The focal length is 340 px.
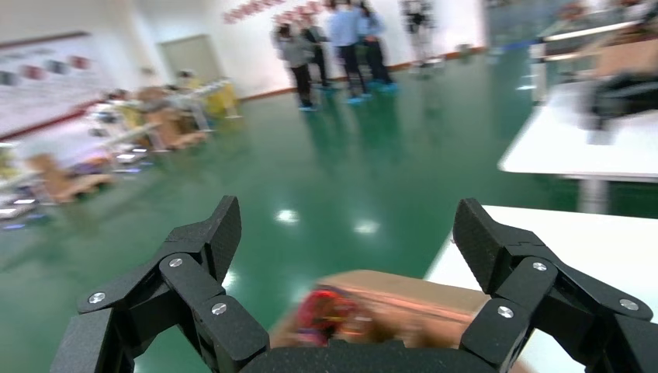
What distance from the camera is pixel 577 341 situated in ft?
0.32

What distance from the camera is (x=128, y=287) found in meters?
0.10

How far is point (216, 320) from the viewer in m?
0.08

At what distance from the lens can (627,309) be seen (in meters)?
0.09

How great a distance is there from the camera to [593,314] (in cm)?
9.2

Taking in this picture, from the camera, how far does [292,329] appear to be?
20.19 inches

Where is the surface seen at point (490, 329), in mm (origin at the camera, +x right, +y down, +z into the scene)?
(38, 33, 79)

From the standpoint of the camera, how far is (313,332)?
50.6 centimetres

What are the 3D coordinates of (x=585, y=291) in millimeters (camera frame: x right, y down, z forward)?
(73, 29, 95)

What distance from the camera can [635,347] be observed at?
77mm

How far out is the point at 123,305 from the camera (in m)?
0.09
